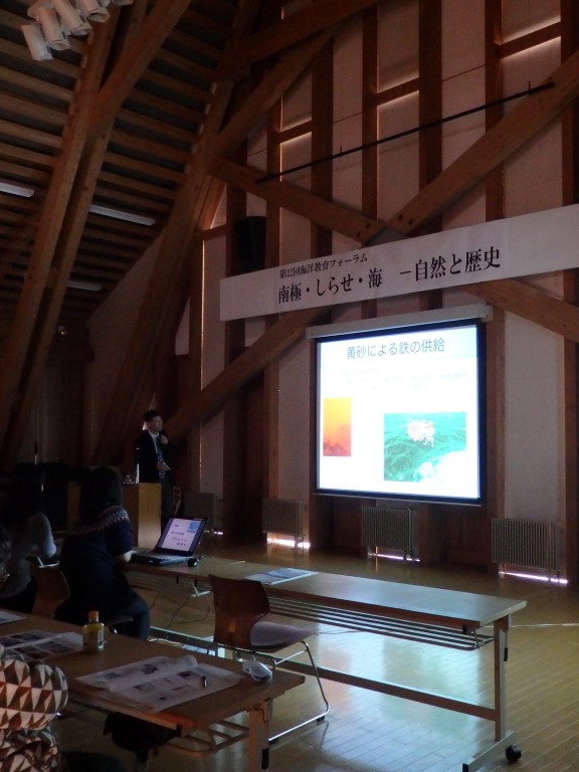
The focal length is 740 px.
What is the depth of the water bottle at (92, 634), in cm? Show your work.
Edge pixels: (93, 611), (94, 652)
Physical size ≈ 14.5 cm
Size in pixels = √((94 − 93)² + (652 − 611)²) = 41 px
Distance = focal length × physical size ÷ size in pixels = 740 × 14.5 ÷ 41 = 261.7 cm
